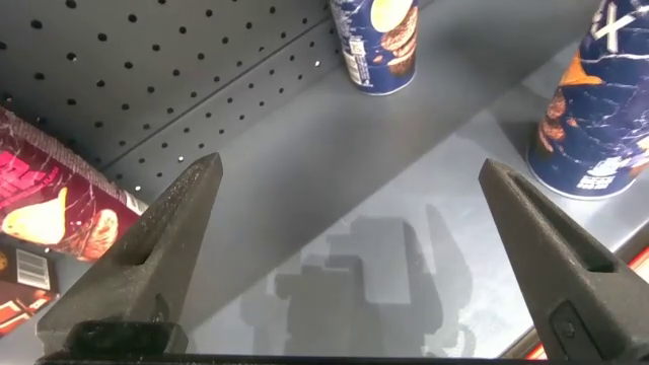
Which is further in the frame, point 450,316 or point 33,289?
point 33,289

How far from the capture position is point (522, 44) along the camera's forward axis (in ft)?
1.09

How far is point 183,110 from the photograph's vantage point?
30.3 cm

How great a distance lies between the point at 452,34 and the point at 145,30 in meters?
0.30

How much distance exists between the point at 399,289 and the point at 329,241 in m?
0.07

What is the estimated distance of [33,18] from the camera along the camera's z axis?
0.21 meters

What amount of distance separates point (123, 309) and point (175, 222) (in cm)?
2.8

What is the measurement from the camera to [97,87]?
254 millimetres

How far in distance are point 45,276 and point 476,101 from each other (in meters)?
0.42

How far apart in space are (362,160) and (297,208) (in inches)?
2.82

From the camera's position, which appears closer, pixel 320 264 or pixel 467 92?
pixel 320 264

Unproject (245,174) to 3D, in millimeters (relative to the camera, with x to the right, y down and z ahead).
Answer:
(-75, -10, 321)

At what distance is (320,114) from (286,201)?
0.334 ft

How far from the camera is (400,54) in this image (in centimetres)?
29.5

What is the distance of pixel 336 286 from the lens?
0.809 feet

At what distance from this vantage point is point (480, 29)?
357 millimetres

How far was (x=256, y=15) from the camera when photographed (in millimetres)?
285

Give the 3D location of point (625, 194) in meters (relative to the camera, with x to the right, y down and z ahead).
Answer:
(0.213, 0.006, 0.234)

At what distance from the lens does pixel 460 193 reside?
0.860 feet

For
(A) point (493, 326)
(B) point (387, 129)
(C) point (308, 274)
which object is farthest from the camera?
(B) point (387, 129)

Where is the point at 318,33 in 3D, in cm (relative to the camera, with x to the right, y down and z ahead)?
(-0.5, -15.0, 33.0)

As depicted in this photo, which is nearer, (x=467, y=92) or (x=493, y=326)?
(x=493, y=326)

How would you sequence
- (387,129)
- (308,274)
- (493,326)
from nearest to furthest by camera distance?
(493,326)
(308,274)
(387,129)
